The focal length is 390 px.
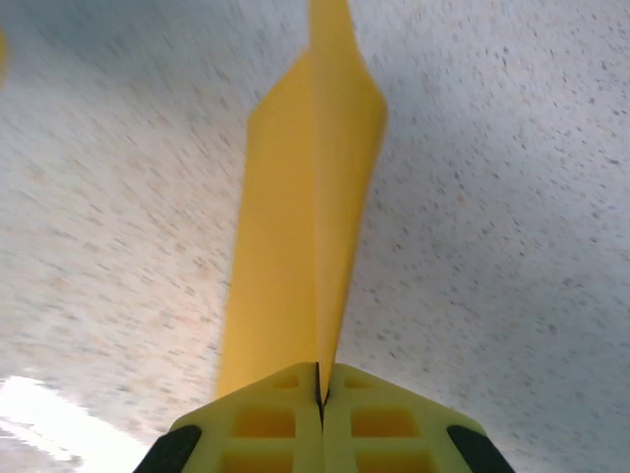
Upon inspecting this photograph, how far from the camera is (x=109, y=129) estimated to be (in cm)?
22.6

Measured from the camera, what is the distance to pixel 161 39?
241 mm

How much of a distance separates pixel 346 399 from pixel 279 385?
0.048ft

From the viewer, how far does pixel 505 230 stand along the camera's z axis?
0.248 metres

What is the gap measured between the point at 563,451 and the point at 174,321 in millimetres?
237

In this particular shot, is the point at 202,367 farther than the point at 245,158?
No

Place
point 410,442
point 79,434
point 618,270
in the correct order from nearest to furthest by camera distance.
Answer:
point 410,442 → point 79,434 → point 618,270

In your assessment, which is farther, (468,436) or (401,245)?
(401,245)

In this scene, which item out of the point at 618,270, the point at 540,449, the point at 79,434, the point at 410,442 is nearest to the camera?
the point at 410,442

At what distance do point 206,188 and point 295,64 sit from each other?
3.91 inches

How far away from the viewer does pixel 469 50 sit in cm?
27.0

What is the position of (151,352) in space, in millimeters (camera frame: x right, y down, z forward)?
(-87, 61, 206)

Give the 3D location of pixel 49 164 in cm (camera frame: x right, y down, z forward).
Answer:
(-14.9, -4.0, 21.7)

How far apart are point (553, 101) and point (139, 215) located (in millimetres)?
285

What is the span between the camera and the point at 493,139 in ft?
0.851

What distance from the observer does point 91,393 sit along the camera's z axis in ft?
0.650

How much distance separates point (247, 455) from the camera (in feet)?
0.187

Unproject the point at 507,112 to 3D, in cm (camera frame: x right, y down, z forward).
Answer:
(13.2, -8.5, 26.5)

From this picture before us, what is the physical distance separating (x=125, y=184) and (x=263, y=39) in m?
0.126

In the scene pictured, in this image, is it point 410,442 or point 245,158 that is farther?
point 245,158

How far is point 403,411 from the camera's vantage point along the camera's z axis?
6.8cm

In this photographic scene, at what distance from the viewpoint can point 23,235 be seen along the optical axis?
0.683 ft

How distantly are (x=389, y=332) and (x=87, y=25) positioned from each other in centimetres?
25.9
